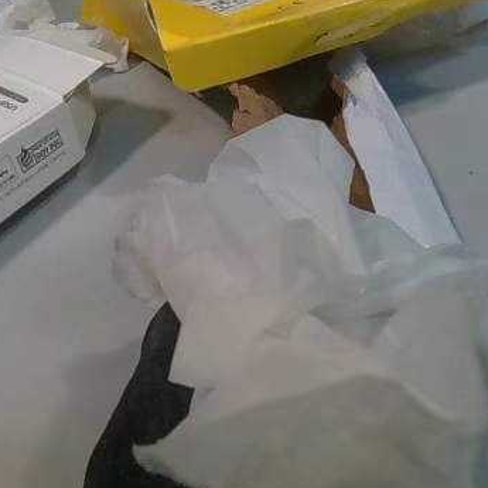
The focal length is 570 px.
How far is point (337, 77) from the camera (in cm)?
15.9
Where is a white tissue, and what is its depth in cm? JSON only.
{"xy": [335, 425], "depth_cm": 5.6}
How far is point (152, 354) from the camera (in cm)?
7.7
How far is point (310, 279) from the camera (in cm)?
6.4
